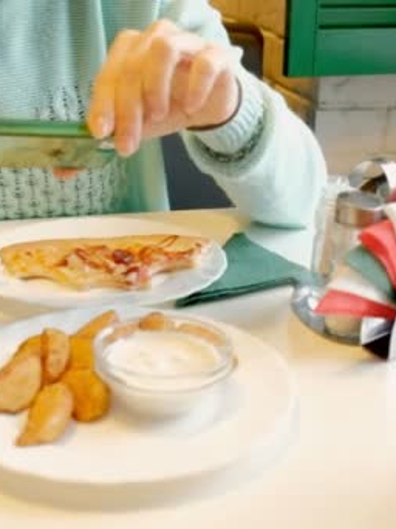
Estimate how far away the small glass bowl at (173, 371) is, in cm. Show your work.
Opposite edges: (94, 365), (236, 365)
Physical size ≈ 9.6 cm
Apparent size = 236 - 94 = 142 px
Focal length ≈ 870 px
Distance = focal length × physical size / apparent size = 870 × 9.6 / 142 = 58.8 cm
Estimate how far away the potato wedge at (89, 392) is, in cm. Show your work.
Opposite edges: (79, 368), (97, 420)
Physical size ≈ 3.8 cm
Apparent size = √((97 - 79)² + (420 - 368)²) = 55 px
Distance = focal length × physical size / apparent size = 870 × 3.8 / 55 = 60.1 cm
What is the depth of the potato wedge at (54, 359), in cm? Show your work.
Opposite edges: (52, 328), (53, 382)
Physical size ≈ 4.1 cm
Apparent size = √((53 - 52)² + (382 - 328)²) = 54 px
Distance = focal length × physical size / apparent size = 870 × 4.1 / 54 = 66.1 cm
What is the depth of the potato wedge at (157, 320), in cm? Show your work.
Opposite edges: (137, 323), (173, 323)
Physical size ≈ 2.8 cm
Apparent size = 173 - 137 = 36 px
Distance = focal length × physical size / apparent size = 870 × 2.8 / 36 = 67.7 cm
